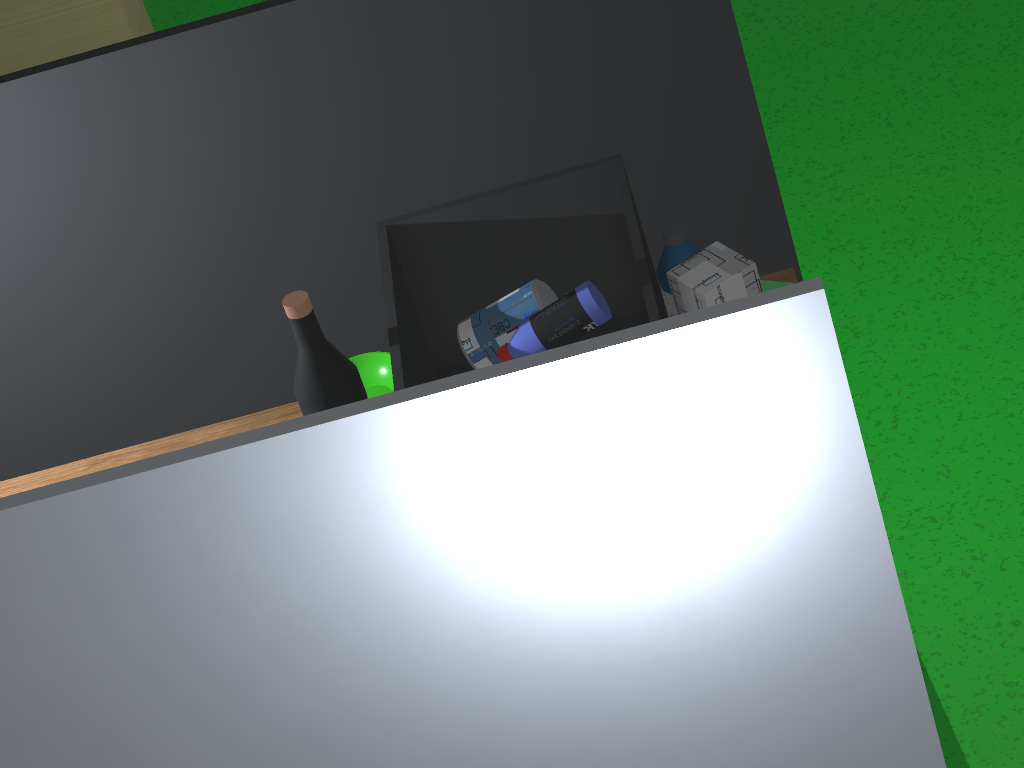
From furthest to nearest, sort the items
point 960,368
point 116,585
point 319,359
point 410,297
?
point 960,368 > point 410,297 > point 319,359 > point 116,585

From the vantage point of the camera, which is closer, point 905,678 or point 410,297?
point 905,678

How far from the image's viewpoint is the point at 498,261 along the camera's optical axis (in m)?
3.718

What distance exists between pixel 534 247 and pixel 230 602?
3.032 feet

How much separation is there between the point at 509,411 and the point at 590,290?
641 mm

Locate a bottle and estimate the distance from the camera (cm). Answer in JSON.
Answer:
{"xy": [558, 323], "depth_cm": 343.8}

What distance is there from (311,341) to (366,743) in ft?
1.948

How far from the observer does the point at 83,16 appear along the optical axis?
4.538m

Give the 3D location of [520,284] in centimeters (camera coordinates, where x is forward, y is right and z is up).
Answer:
(373.9, 1.0, 11.9)

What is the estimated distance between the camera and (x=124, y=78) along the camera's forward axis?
376.7 cm

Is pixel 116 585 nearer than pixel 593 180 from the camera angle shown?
Yes

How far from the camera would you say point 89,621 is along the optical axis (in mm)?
2914

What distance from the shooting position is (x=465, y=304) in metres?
3.748

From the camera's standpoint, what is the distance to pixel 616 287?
375.4 cm

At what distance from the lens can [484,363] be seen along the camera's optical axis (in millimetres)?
3534

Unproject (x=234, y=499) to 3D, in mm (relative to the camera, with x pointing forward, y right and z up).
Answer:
(2847, -253, -105)

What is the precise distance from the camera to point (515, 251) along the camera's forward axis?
371.2cm

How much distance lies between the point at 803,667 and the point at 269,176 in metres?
1.155
